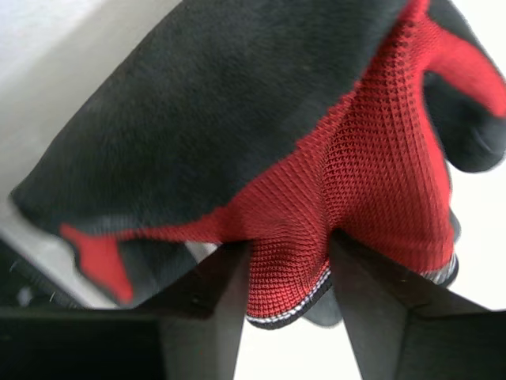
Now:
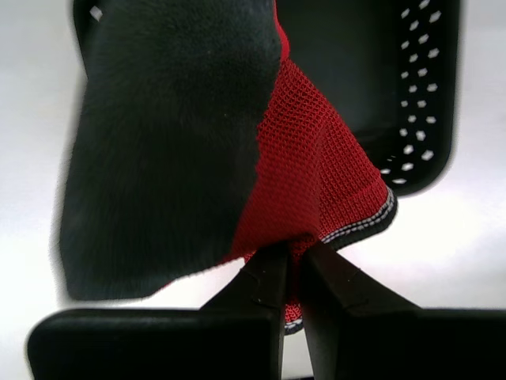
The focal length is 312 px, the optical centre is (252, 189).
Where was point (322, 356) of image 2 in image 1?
on the gripper
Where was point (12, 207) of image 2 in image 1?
out of view
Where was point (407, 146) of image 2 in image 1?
out of view
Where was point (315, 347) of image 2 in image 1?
on the gripper
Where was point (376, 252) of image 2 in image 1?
out of view
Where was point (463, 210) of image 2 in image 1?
[337, 350]
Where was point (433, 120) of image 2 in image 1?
out of view
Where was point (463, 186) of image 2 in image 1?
[322, 331]
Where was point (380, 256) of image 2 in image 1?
out of view
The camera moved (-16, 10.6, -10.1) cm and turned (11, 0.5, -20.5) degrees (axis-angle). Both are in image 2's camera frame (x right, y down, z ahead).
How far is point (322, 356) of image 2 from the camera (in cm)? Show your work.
Match in image 1: it moves with the camera, so can't triangulate
Estimated depth ≈ 7.1 cm
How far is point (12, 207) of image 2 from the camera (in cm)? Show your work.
Match in image 1: out of view, so can't triangulate
Estimated depth ≈ 22.7 cm
